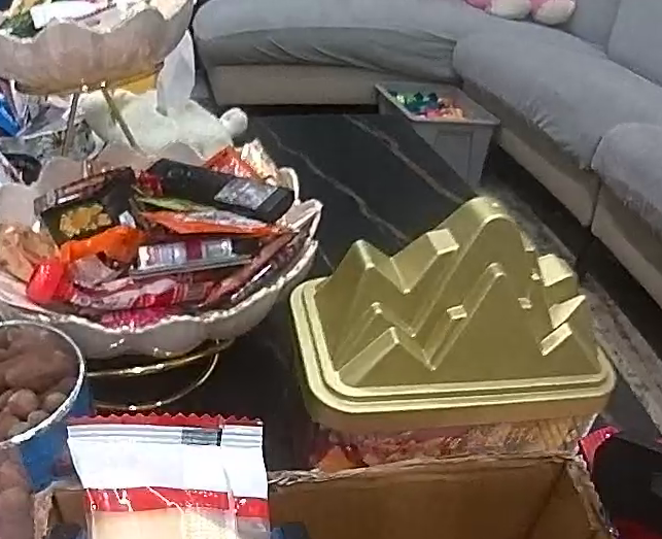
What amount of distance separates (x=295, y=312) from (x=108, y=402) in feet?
0.555

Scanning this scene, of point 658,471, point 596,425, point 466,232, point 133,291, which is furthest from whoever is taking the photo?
point 596,425

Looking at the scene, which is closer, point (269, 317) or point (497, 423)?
point (497, 423)

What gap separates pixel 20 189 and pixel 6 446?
1.083ft

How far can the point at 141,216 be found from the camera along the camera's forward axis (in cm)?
45.7

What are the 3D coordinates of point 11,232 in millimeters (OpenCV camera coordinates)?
(-229, -33, 421)

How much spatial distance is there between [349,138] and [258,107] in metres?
0.981

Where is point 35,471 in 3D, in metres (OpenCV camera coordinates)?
(-0.138, 0.094, 0.264)

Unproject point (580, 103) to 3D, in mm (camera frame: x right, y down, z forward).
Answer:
(575, -385, 1331)

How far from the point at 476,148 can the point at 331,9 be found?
580mm

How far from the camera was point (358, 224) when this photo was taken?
726 mm

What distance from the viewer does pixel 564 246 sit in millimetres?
1548

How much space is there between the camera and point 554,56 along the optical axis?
1.616m

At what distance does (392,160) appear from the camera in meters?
0.898

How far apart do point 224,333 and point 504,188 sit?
5.016ft

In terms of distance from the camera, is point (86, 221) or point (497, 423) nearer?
point (497, 423)

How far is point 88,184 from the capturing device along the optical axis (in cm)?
51.7

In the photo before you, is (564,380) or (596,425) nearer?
(564,380)

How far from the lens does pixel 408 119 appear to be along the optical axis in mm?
1650

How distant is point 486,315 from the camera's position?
0.354 meters

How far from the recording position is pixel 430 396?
352 millimetres

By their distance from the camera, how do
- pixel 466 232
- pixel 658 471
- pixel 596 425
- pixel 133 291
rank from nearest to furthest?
pixel 658 471 → pixel 466 232 → pixel 133 291 → pixel 596 425

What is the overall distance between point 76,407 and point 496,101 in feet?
5.175
